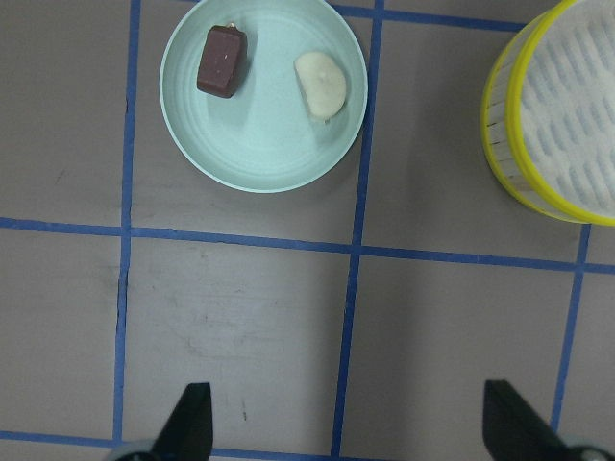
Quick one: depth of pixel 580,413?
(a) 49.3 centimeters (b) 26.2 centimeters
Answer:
(a)
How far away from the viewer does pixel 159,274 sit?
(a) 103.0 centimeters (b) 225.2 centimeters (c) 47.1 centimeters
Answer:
(c)
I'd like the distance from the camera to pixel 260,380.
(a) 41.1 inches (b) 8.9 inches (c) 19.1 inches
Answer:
(c)
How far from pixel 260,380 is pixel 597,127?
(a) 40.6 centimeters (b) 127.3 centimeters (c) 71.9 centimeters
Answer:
(a)
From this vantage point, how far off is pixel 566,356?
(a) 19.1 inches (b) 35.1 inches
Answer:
(a)
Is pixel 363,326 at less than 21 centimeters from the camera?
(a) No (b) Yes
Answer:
(a)
